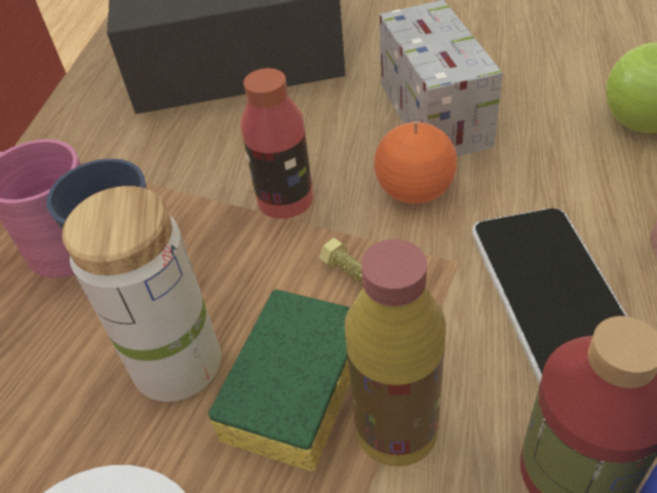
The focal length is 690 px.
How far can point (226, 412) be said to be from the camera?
0.407 metres

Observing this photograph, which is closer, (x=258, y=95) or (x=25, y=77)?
(x=258, y=95)

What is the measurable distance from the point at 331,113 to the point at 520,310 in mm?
281

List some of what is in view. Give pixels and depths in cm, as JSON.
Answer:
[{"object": "jar", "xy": [144, 291], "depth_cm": 36.9}, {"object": "bottle", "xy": [595, 413], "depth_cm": 31.6}]

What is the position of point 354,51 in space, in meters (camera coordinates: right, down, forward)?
(0.027, -0.204, 0.722)

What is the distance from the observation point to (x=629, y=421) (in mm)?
312

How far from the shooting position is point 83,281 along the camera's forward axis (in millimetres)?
367

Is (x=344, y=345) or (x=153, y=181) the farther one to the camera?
(x=153, y=181)

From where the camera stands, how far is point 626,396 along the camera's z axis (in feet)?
1.016

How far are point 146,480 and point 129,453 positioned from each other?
0.070m

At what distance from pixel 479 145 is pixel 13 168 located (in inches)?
14.93

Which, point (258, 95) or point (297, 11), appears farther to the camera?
point (297, 11)

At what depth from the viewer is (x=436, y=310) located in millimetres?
338

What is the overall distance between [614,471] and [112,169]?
37.3 cm

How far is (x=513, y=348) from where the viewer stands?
0.461 meters

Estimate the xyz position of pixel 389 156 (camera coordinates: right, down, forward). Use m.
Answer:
(0.047, -0.069, 0.527)

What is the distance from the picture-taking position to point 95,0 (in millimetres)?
2614

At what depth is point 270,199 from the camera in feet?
1.800
